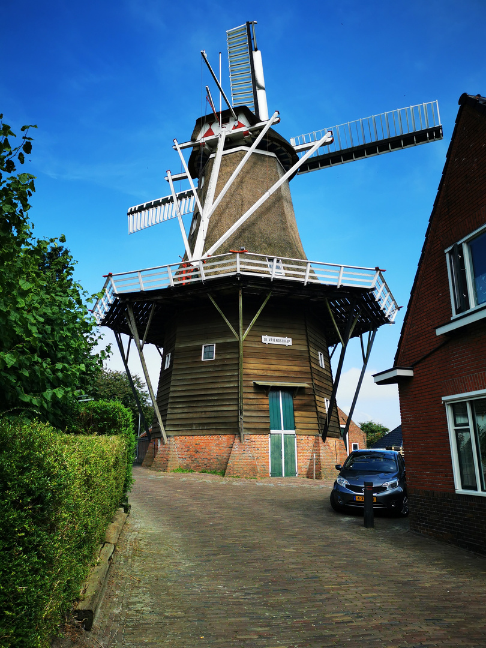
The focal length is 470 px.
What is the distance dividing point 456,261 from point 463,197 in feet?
4.26

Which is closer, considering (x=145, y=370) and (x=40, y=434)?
(x=40, y=434)

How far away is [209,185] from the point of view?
24.1 metres

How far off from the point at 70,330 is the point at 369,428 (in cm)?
6285

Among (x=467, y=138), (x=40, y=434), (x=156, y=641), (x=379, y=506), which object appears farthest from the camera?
(x=379, y=506)

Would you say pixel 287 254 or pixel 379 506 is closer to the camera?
pixel 379 506

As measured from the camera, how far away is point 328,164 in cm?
3041

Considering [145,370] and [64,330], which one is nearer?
[64,330]

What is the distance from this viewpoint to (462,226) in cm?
911

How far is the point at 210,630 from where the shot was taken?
4805 mm

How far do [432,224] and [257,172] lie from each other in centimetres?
1605

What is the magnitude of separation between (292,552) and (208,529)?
2.21m

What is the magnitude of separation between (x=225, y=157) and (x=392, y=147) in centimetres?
1070

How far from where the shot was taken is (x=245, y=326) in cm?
2055

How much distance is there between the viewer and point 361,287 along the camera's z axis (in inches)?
788

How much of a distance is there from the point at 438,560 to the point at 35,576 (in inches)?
272

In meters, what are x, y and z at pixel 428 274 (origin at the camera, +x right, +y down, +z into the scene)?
(3.99, -1.06, 10.19)

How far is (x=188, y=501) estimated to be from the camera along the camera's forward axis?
12.6 metres

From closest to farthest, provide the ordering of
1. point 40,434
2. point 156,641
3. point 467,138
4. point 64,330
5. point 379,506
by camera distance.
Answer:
point 40,434
point 156,641
point 64,330
point 467,138
point 379,506

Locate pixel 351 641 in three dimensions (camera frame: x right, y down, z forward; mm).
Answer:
(1039, 3043, 4551)

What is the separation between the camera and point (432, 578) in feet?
22.1

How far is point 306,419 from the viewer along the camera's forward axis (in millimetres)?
20422

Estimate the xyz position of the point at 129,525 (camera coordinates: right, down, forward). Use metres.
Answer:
(-2.30, 4.08, 9.60)
